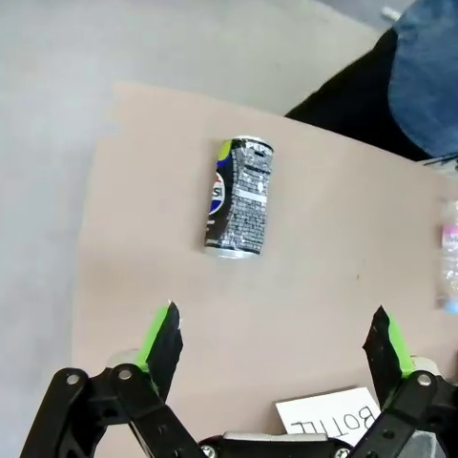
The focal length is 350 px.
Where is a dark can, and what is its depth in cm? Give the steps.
Position in the image: (240, 197)
Edges: (232, 257), (247, 136)
Size in pixels = √((247 - 232)² + (257 - 136)²) = 122 px
Actual size ≈ 11.2 cm
Distance = focal length × actual size / size in pixels = 350 × 11.2 / 122 = 32.1 cm
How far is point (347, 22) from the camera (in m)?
1.530
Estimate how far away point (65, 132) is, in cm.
105.9
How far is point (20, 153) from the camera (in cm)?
99.6
